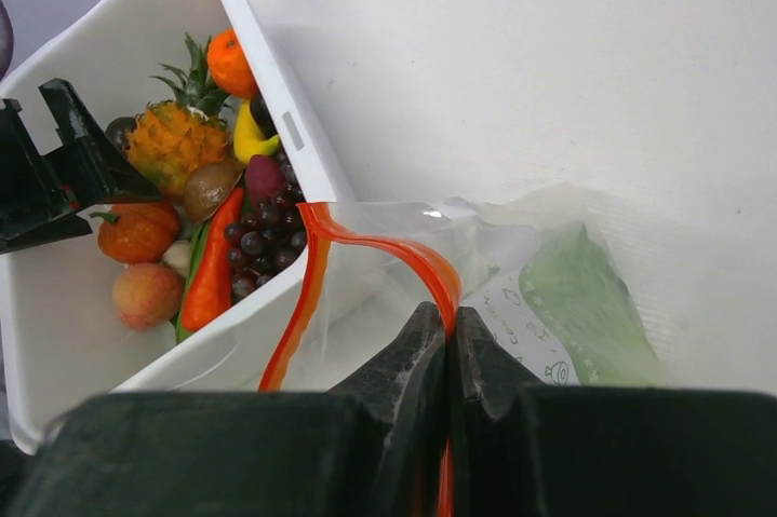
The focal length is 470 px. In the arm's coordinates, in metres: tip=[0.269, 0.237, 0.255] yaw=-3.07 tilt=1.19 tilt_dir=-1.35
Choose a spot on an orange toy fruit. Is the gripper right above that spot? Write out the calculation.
Orange toy fruit: at (230, 71)
Spot straight below the gripper: (556, 364)
Offset right in the picture: about -0.301 m
Offset up in the picture: about 0.293 m
Picture right, in the arm's axes = (cos(yaw), sin(yaw)) = (cos(-3.07), sin(-3.07)) = (-0.997, -0.072)
Picture up, in the arm's axes = (-sin(yaw), cos(yaw)) = (0.072, -0.997)
Move = offset right * picture right + offset up * picture up = -0.301 * (-0.997, -0.072) + 0.293 * (0.072, -0.997) = (0.321, -0.270) m
Target = tip + move = (0.269, 0.237) + (0.321, -0.270) = (0.590, -0.033) m
Distance to move = sqrt(0.321^2 + (-0.270)^2) = 0.419 m
Lined up (within 0.02 m)? 0.419 >= 0.02, so no
